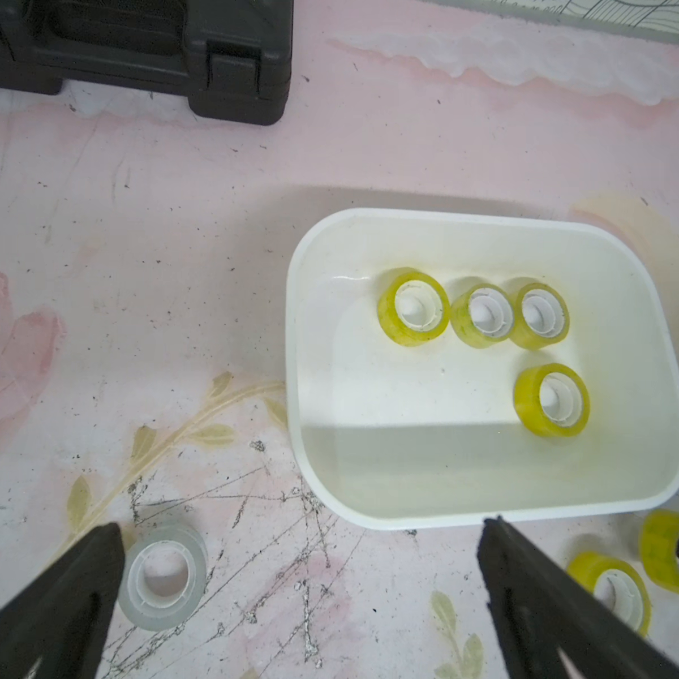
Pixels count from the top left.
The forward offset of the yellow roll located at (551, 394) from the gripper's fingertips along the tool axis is 17.3 centimeters.
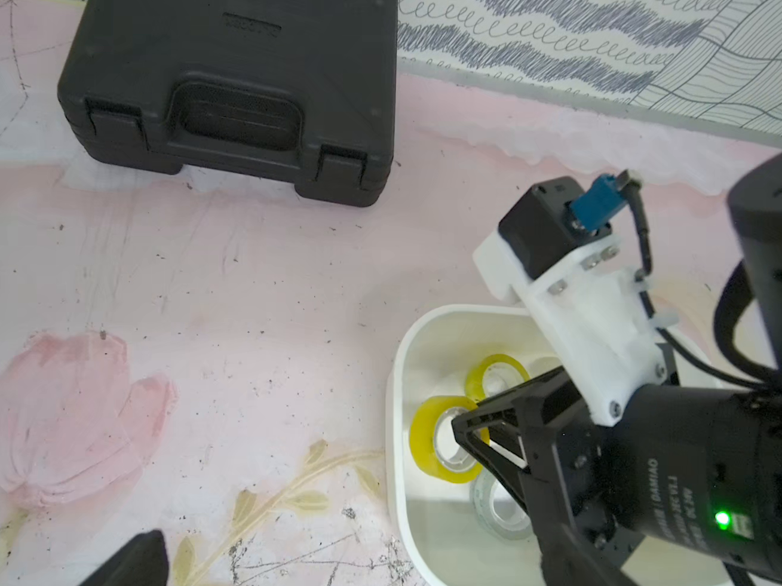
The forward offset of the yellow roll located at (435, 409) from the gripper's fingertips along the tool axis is 16.9 centimeters.
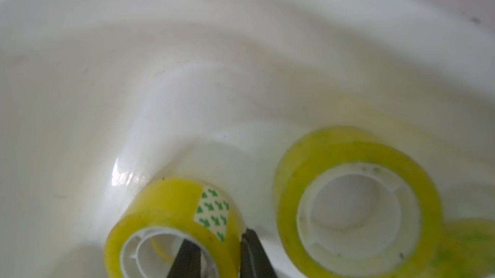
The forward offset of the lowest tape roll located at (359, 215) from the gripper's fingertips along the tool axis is 0.7 centimeters.
